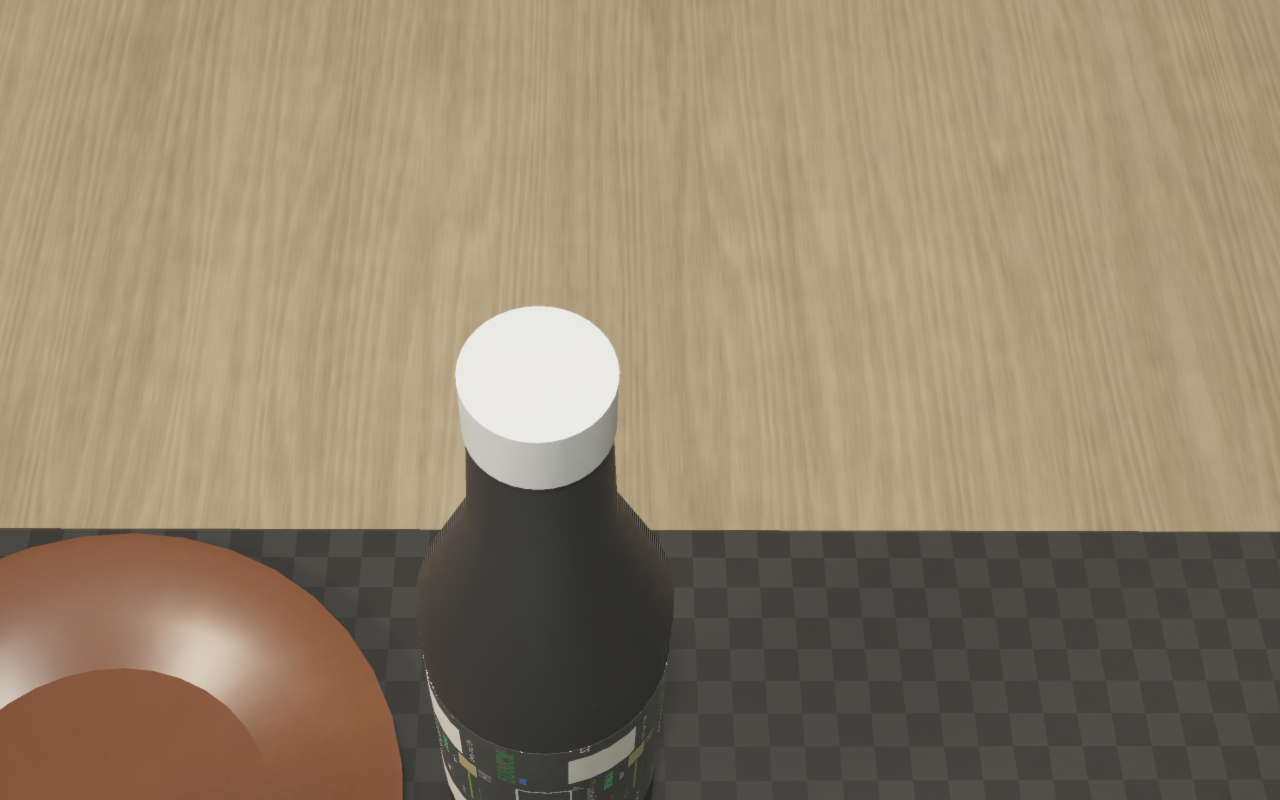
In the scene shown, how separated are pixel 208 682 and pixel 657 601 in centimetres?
19.9

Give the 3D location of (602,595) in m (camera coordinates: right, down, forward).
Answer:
(-0.008, 0.041, 0.346)

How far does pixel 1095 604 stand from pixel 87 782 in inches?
12.63

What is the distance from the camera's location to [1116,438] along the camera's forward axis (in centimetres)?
161.8

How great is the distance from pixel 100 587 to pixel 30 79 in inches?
57.84

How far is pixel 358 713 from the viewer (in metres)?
0.49

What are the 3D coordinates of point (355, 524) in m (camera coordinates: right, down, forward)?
(-0.268, 0.117, 1.538)

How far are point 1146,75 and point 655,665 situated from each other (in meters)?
1.68

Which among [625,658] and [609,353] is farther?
[625,658]

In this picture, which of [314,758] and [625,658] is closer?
[625,658]

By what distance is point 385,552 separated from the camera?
0.54m

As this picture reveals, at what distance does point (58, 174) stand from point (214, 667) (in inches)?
54.30

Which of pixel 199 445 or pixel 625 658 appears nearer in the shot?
pixel 625 658

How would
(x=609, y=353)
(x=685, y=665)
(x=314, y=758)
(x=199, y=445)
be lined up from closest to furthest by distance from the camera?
1. (x=609, y=353)
2. (x=314, y=758)
3. (x=685, y=665)
4. (x=199, y=445)

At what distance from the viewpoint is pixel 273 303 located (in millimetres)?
1671

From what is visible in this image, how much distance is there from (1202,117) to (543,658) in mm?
1683

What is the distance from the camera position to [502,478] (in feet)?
1.00

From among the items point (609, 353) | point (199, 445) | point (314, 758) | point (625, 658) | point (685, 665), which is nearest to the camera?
point (609, 353)

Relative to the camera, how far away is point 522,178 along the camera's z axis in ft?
5.81

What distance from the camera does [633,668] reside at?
364mm

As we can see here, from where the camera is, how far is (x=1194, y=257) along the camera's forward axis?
174.4 cm

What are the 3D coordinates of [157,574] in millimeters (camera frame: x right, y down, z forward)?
(-151, 55, 512)

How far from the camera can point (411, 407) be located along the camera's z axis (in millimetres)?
1609
